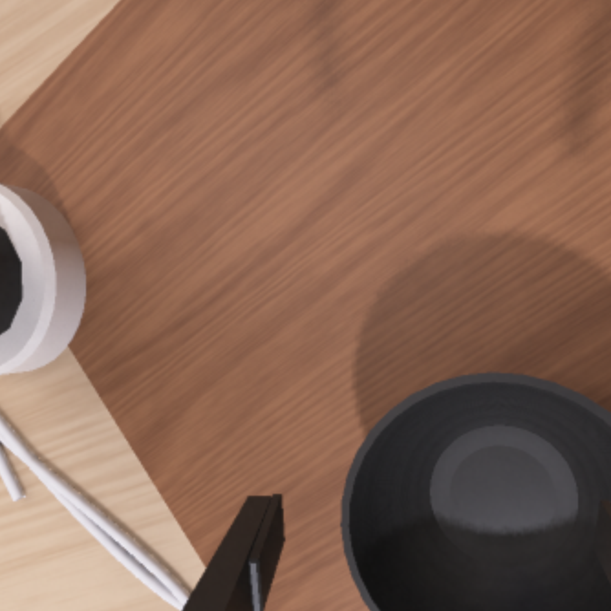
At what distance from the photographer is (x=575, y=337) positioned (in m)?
0.19

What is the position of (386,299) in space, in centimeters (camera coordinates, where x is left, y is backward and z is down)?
(-3.4, -21.9, -0.2)

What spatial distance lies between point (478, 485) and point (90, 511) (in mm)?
185

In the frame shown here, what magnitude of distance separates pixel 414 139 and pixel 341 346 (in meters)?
0.09

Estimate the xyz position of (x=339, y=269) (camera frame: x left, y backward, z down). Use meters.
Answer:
(-0.015, -0.227, -0.014)

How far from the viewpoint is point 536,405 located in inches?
7.13

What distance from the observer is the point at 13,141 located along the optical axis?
0.29 metres

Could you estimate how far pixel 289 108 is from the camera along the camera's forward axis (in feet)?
0.77

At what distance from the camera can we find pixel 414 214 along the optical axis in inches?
8.46

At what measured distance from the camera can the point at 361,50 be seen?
0.22 metres

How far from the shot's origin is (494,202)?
20.3cm

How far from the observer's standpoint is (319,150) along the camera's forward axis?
230 millimetres

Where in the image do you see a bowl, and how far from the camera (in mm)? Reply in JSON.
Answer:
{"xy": [498, 529], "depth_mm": 198}
